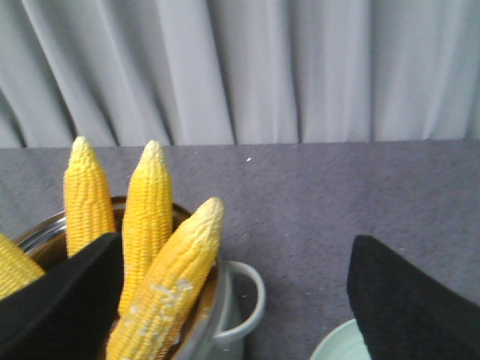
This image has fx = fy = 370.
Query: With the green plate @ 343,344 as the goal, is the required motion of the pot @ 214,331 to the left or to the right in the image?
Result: right
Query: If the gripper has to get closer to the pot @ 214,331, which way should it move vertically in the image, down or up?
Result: down
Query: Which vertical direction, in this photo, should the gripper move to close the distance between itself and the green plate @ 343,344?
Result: down
